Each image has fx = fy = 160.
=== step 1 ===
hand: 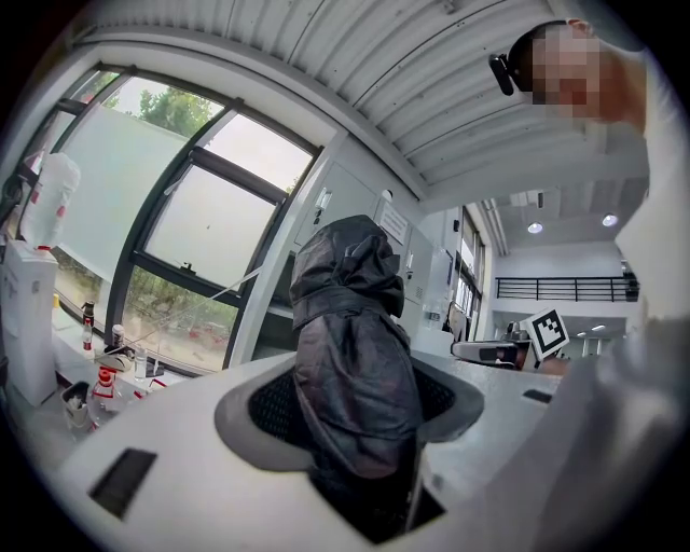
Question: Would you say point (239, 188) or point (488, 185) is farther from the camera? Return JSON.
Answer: {"value": "point (488, 185)"}

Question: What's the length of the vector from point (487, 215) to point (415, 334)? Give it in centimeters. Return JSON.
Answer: {"value_cm": 565.9}

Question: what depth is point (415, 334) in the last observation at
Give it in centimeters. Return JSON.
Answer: {"value_cm": 93.7}

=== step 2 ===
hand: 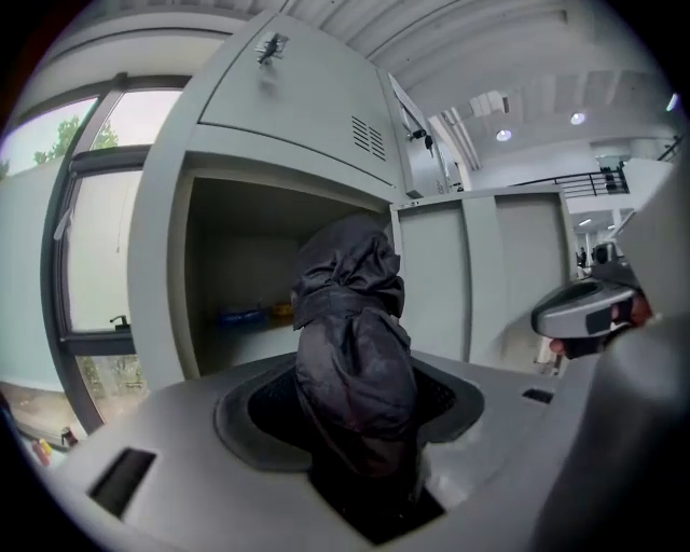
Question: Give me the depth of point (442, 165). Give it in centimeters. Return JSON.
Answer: {"value_cm": 43.8}

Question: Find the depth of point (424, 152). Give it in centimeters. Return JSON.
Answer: {"value_cm": 32.4}

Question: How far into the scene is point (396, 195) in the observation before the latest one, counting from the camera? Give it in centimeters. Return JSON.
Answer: {"value_cm": 154.8}

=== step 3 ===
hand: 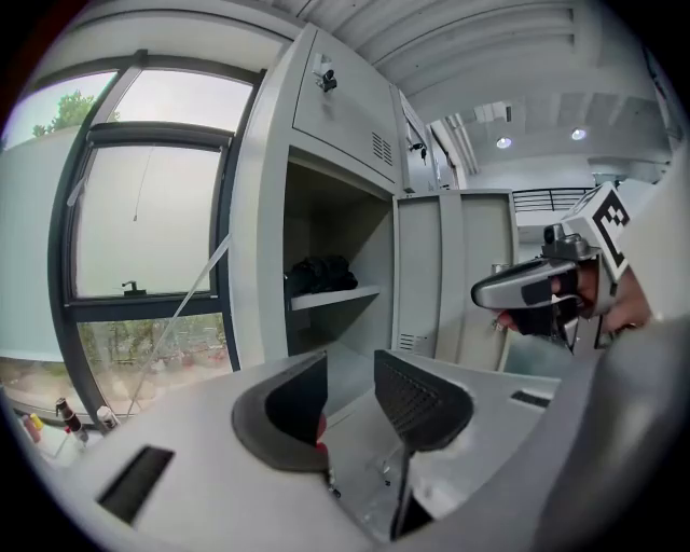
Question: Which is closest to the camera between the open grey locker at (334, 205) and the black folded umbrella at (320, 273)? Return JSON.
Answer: {"value": "black folded umbrella"}

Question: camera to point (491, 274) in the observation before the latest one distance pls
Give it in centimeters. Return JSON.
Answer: {"value_cm": 16.2}

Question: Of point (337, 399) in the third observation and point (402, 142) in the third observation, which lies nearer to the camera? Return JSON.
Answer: {"value": "point (337, 399) in the third observation"}

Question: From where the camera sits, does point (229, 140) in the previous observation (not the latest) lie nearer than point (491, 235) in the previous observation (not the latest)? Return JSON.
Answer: {"value": true}

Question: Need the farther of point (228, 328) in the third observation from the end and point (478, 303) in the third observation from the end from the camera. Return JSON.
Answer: {"value": "point (478, 303) in the third observation from the end"}

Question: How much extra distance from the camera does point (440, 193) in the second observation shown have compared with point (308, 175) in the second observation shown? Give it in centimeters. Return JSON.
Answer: {"value_cm": 22.0}

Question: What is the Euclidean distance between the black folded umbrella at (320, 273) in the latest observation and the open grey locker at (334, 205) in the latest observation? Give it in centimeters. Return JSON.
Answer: {"value_cm": 24.4}

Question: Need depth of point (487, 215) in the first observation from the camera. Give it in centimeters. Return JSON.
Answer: {"value_cm": 410.9}

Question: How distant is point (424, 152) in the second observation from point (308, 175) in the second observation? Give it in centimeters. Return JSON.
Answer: {"value_cm": 35.2}

